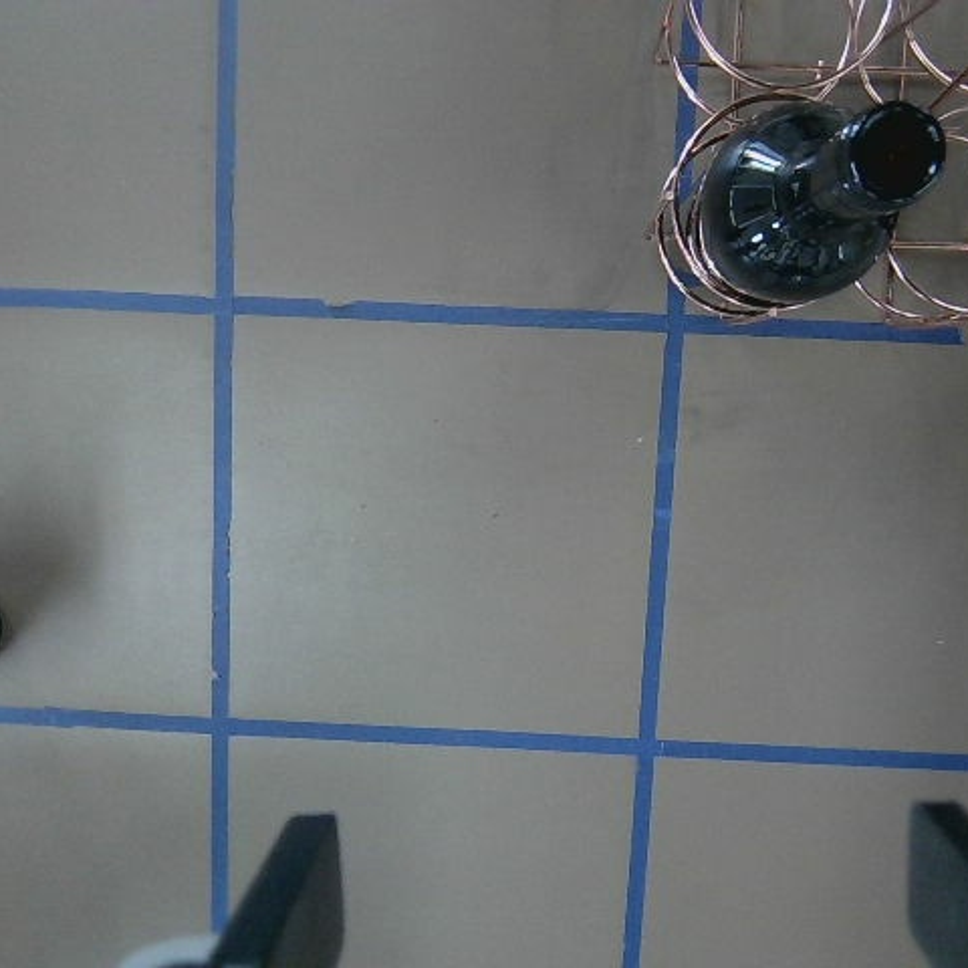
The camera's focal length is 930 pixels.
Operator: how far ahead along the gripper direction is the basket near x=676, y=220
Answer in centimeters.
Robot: 23.8 cm
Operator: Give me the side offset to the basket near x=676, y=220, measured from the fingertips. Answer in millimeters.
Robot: right 40 mm
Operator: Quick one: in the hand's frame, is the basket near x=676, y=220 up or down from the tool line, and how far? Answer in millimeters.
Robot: up 146 mm
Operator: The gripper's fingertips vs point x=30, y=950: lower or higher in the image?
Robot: higher
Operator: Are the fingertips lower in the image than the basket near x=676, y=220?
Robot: yes
